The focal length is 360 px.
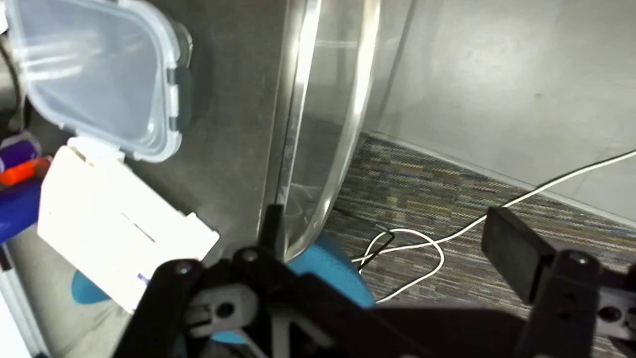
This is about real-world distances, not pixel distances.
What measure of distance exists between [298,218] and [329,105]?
17.2cm

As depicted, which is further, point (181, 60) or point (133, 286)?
point (133, 286)

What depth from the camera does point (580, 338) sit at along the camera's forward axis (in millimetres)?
76

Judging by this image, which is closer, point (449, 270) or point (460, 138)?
point (460, 138)

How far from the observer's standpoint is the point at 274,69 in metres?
0.35

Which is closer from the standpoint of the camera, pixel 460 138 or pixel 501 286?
pixel 460 138

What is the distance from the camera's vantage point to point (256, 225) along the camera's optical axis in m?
0.47

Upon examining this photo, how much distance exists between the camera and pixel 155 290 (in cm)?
9.6

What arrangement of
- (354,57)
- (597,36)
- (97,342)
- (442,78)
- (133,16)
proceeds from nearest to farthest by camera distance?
(133,16), (354,57), (597,36), (442,78), (97,342)

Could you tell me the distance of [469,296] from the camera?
4.983ft

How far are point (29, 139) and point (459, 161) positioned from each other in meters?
1.16

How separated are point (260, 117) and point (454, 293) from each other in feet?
4.68

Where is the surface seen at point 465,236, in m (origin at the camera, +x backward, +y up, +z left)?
(-1.397, -0.222, -0.564)

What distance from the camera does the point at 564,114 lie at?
3.441ft

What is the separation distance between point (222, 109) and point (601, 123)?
3.595 feet

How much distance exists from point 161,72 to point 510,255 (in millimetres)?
291

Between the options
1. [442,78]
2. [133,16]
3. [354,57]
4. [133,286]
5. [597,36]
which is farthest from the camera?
[442,78]

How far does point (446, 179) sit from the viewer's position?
131.0 centimetres

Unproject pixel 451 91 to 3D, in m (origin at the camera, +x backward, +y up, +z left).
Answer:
(-1.148, 0.275, -0.419)

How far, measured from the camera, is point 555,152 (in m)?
1.11

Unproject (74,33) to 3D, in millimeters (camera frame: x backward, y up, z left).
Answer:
(-342, 137, 229)

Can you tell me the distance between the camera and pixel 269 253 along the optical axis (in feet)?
0.38

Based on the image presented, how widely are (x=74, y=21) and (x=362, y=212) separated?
1280mm
